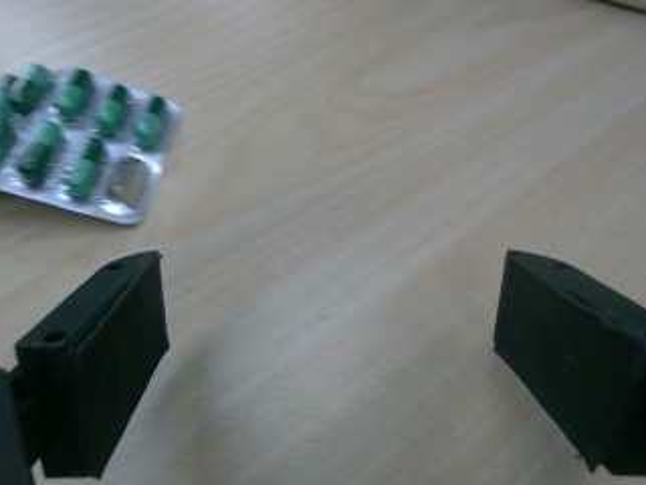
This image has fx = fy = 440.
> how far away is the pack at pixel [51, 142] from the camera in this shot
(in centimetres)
It's about 13.3 centimetres away.
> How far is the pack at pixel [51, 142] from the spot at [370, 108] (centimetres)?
About 11.1 centimetres apart.
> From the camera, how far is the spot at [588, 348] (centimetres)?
About 7.2 centimetres.
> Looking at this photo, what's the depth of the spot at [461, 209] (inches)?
Close to 5.6 inches.
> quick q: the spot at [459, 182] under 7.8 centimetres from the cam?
no
